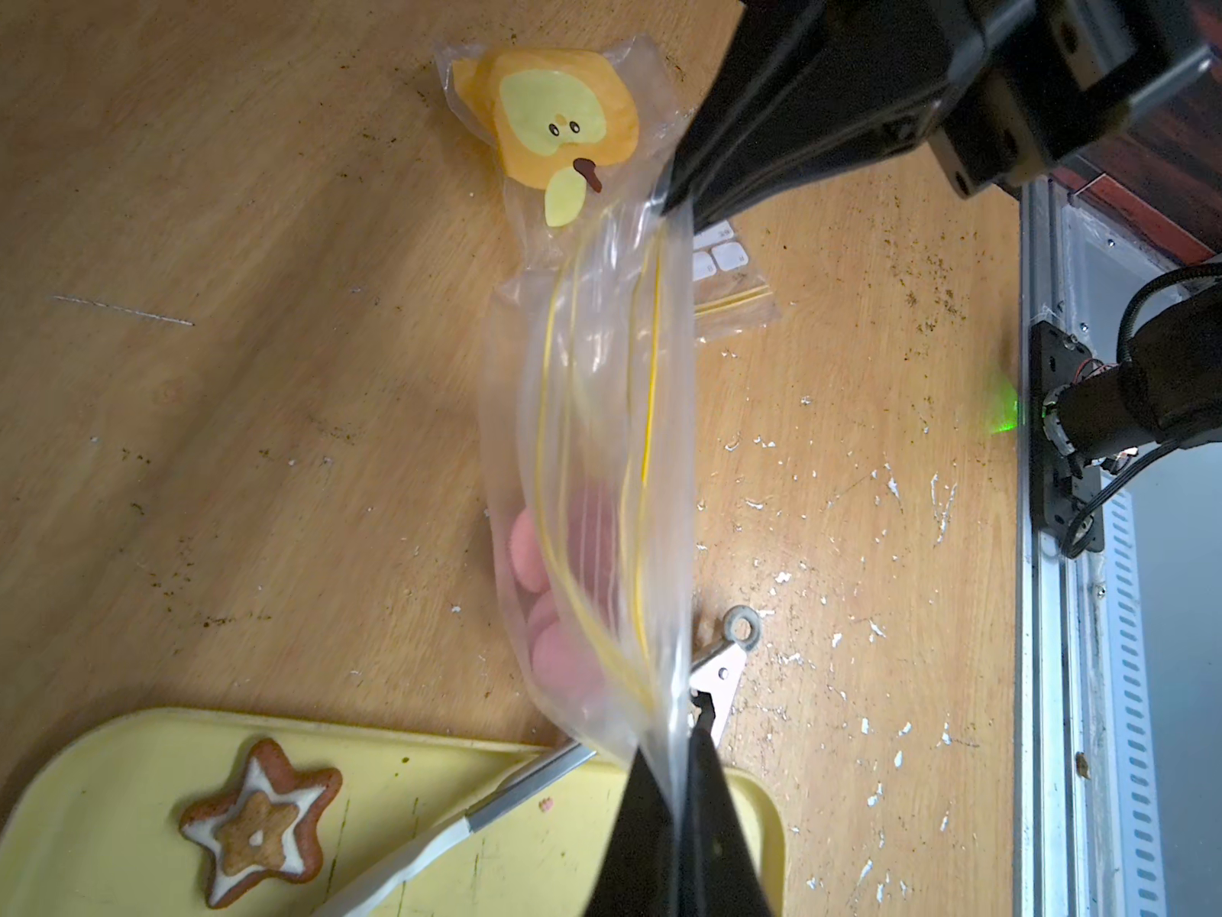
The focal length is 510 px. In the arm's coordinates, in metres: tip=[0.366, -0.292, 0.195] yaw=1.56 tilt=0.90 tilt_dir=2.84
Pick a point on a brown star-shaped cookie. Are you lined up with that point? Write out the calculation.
Brown star-shaped cookie: at (255, 826)
Going straight down, the gripper lands at: (544, 712)
Offset right in the picture ≈ -0.108 m
Offset up in the picture ≈ -0.035 m
Picture right, in the arm's axes = (cos(yaw), sin(yaw)) = (cos(1.56), sin(1.56)) = (0.011, 1.000)
Picture up, in the arm's axes = (-sin(yaw), cos(yaw)) = (-1.000, 0.011)
Move = offset right · picture right + offset up · picture up = -0.108 · (0.011, 1.000) + (-0.035) · (-1.000, 0.011) = (0.034, -0.108) m
New position = tip + move = (0.366, -0.292) + (0.034, -0.108) = (0.400, -0.400) m
Length of the move = √(0.034² + (-0.108)²) = 0.113 m
Lined up (within 0.02 m)? 0.113 ≥ 0.02, so no
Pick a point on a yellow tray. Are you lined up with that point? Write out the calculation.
Yellow tray: at (92, 851)
Going straight down, the gripper lands at: (544, 712)
Offset right in the picture ≈ -0.157 m
Offset up in the picture ≈ -0.040 m
Picture right, in the arm's axes = (cos(yaw), sin(yaw)) = (cos(1.56), sin(1.56)) = (0.011, 1.000)
Picture up, in the arm's axes = (-sin(yaw), cos(yaw)) = (-1.000, 0.011)
Move = offset right · picture right + offset up · picture up = -0.157 · (0.011, 1.000) + (-0.040) · (-1.000, 0.011) = (0.038, -0.157) m
New position = tip + move = (0.366, -0.292) + (0.038, -0.157) = (0.404, -0.449) m
Length of the move = √(0.038² + (-0.157)²) = 0.162 m
Lined up (within 0.02 m)? 0.162 ≥ 0.02, so no
